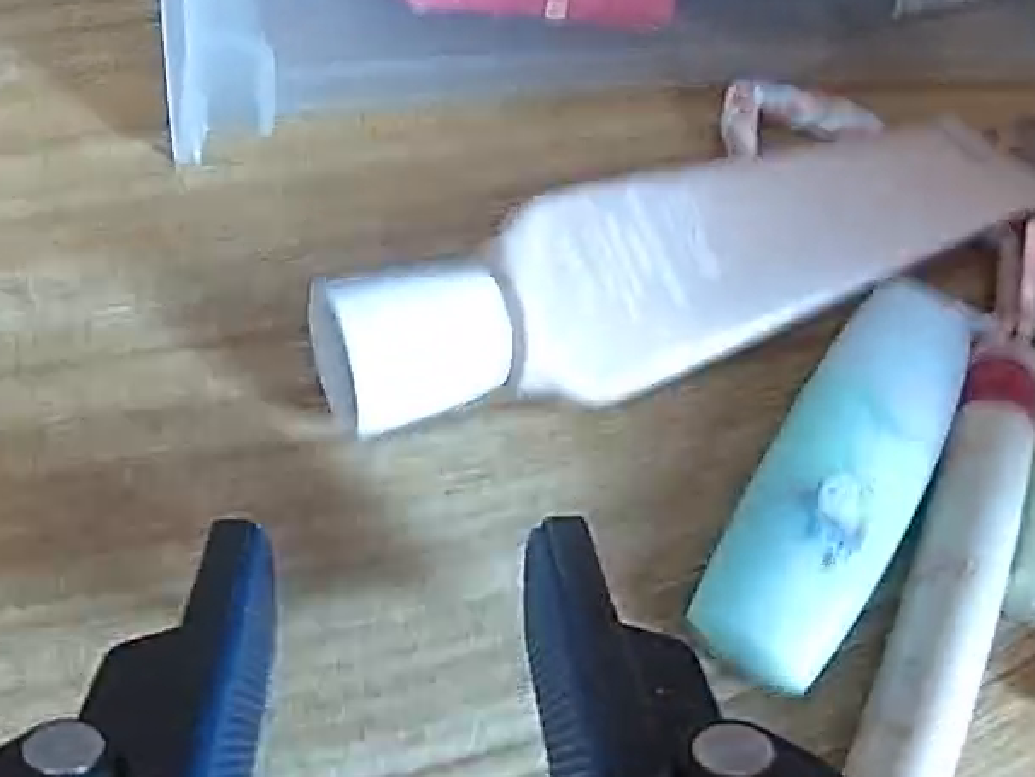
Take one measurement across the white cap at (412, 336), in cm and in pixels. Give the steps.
Actual span ≈ 2.0 cm
Opposite edges: (403, 270), (424, 418)
Span in pixels = √((424 − 403)² + (418 − 270)²) = 149 px
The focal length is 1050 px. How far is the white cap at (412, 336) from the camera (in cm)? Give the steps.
Distance = focal length × actual span / span in pixels = 1050 × 2.0 / 149 = 14.1 cm
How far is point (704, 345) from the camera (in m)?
0.15
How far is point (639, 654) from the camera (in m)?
0.09
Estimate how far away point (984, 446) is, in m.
0.14
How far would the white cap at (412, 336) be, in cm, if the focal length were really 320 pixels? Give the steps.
Distance = focal length × actual span / span in pixels = 320 × 2.0 / 149 = 4.3 cm
